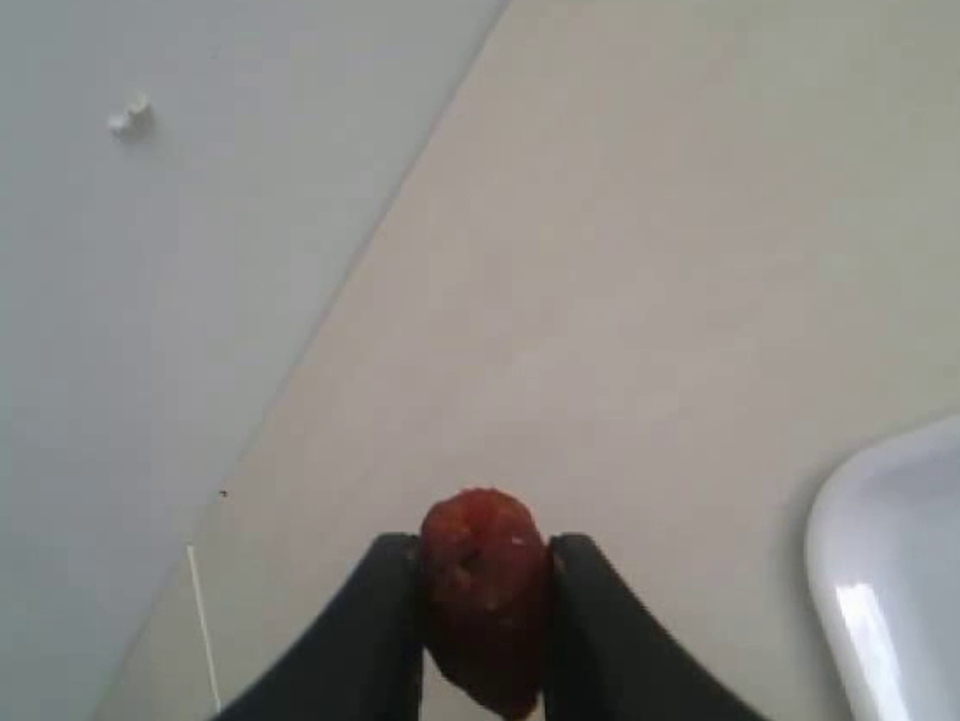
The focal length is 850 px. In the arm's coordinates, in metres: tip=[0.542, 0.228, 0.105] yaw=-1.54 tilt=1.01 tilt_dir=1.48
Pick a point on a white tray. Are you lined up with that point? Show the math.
White tray: at (926, 523)
Where the gripper would land, going straight down: (951, 444)
Error right in the picture ≈ -0.004 m
Error up in the picture ≈ -0.021 m
Picture right, in the arm's axes = (cos(yaw), sin(yaw)) = (cos(-1.54), sin(-1.54)) = (0.031, -1.000)
Picture up, in the arm's axes = (-sin(yaw), cos(yaw)) = (1.000, 0.031)
Move = error right × picture right + error up × picture up = -0.004 × (0.031, -1.000) + (-0.021) × (1.000, 0.031) = (-0.021, 0.003) m
Goal = tip + move = (0.542, 0.228) + (-0.021, 0.003) = (0.521, 0.231) m
Distance to move = √((-0.021)² + 0.003²) = 0.021 m
Lined up (within 0.02 m)? 0.021 ≥ 0.02, so no
